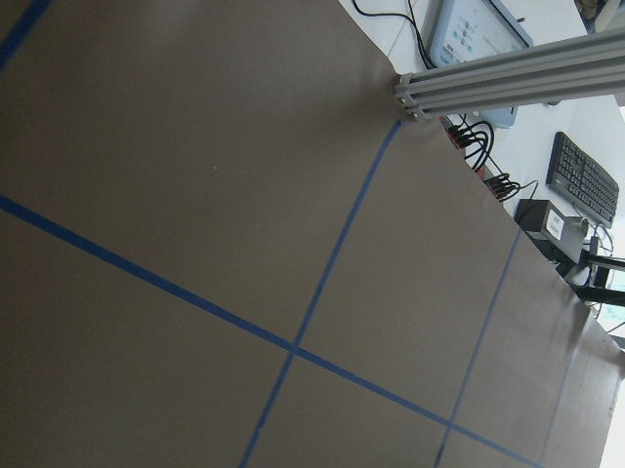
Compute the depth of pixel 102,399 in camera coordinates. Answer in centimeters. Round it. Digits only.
44
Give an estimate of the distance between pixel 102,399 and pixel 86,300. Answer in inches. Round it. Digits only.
4
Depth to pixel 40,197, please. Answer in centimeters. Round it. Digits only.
39
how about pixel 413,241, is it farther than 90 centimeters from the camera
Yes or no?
No.
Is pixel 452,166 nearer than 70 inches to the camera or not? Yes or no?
Yes.
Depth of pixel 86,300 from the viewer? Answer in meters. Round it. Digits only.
0.42
